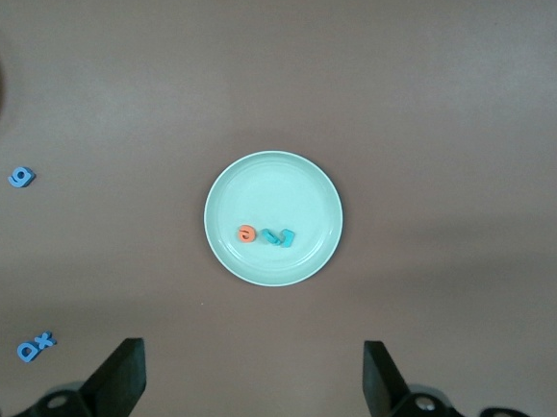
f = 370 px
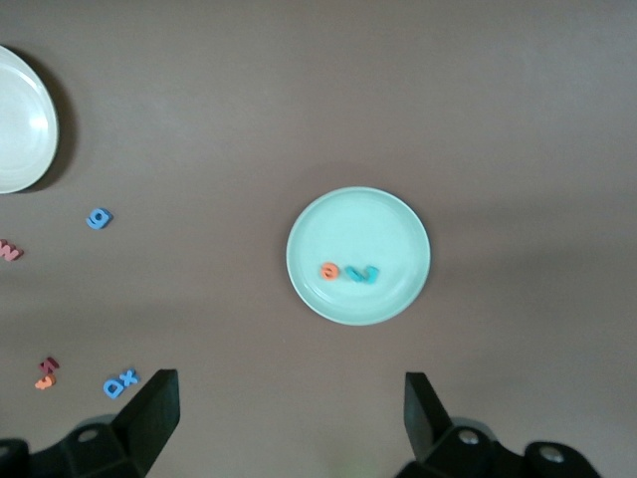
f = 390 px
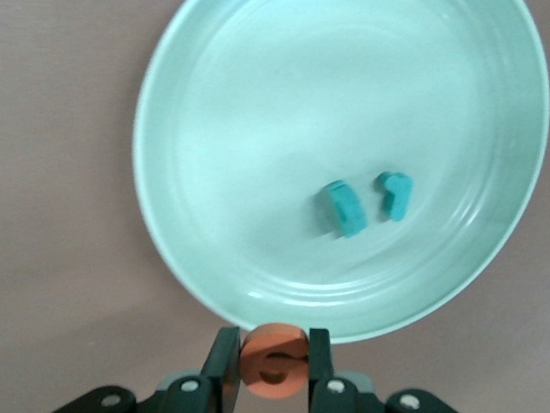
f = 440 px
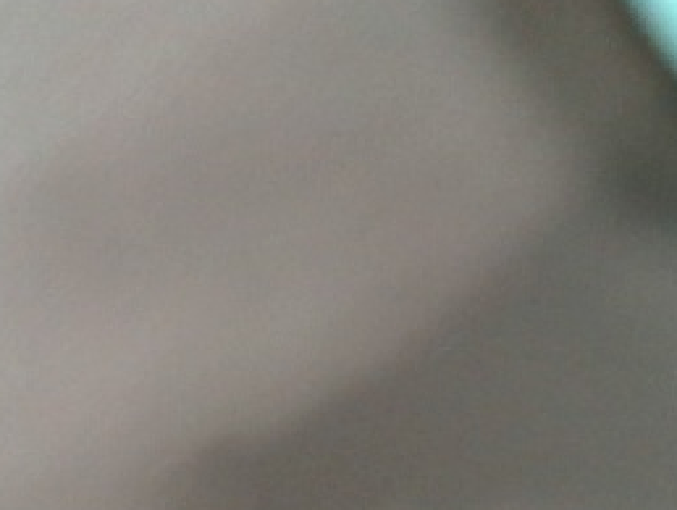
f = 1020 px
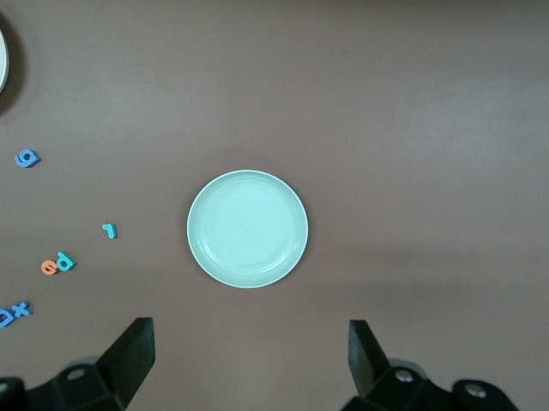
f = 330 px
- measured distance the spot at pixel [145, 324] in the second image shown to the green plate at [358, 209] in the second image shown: 379 mm
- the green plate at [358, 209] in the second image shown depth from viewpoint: 537 mm
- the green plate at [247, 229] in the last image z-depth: 565 mm
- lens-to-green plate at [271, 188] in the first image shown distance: 547 mm
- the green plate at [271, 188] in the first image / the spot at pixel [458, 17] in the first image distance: 349 mm
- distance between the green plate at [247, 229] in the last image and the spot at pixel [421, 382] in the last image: 474 mm
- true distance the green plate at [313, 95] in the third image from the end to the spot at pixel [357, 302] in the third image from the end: 115 mm
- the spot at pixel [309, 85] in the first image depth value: 528 mm
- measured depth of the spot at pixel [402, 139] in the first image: 535 mm
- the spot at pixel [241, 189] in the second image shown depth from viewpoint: 547 mm
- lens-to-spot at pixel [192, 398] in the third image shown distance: 115 mm
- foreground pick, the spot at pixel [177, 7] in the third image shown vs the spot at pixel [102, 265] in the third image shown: the spot at pixel [177, 7] in the third image shown
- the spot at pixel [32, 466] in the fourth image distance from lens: 210 mm
